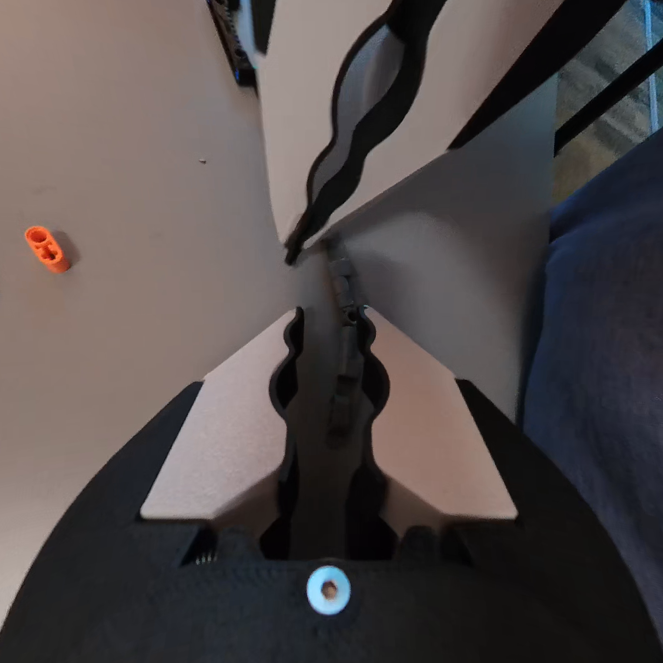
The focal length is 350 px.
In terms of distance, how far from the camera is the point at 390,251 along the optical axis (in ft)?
0.62

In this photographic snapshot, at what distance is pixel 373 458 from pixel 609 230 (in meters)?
0.17

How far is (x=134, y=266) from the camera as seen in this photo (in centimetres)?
14.3

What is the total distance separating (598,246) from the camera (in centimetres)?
17.1

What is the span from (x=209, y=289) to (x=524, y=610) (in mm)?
142

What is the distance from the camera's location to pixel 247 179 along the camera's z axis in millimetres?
172

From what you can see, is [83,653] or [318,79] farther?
[318,79]

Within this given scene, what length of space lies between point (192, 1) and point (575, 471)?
11.60 inches

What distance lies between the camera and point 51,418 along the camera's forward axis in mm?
119

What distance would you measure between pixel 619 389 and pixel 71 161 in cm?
24.2

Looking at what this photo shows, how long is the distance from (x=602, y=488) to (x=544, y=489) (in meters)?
0.11

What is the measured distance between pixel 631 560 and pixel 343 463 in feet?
0.37

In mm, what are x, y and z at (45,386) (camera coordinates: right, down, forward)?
(-99, 19, 121)

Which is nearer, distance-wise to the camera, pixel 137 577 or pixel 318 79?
pixel 137 577

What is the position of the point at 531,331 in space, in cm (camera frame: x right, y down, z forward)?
(11.8, 0.1, 20.7)

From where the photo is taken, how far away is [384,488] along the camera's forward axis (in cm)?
6.8

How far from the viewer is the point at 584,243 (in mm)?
181

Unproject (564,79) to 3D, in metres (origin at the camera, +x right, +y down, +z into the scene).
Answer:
(1.136, -1.221, 1.769)

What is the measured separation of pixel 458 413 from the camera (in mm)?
83

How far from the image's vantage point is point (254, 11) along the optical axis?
0.08 meters
